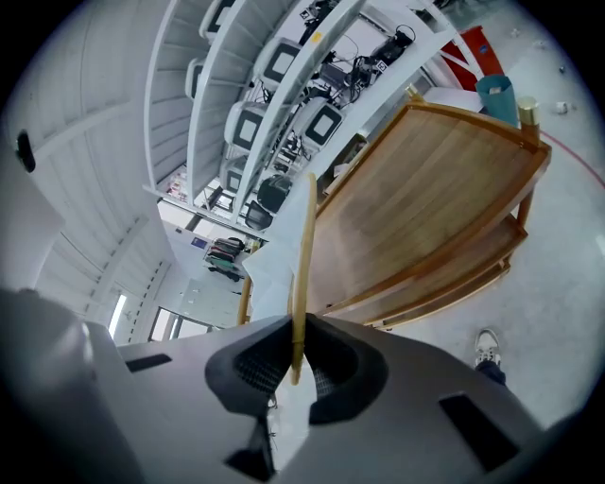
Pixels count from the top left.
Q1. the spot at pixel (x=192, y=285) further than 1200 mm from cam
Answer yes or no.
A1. yes

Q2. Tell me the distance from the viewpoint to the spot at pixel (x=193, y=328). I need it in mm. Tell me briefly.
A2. From the viewpoint of this photo, the spot at pixel (x=193, y=328) is 2916 mm away.

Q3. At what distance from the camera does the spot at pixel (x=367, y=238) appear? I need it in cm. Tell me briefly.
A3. The depth of the spot at pixel (x=367, y=238) is 23.1 cm.

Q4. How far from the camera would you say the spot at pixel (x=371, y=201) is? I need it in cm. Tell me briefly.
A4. The z-distance from the camera to the spot at pixel (x=371, y=201) is 24.7 cm.

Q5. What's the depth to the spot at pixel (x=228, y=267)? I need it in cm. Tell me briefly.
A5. In camera coordinates, the spot at pixel (x=228, y=267) has a depth of 374.3 cm.

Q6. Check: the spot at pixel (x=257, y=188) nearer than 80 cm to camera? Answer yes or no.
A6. no

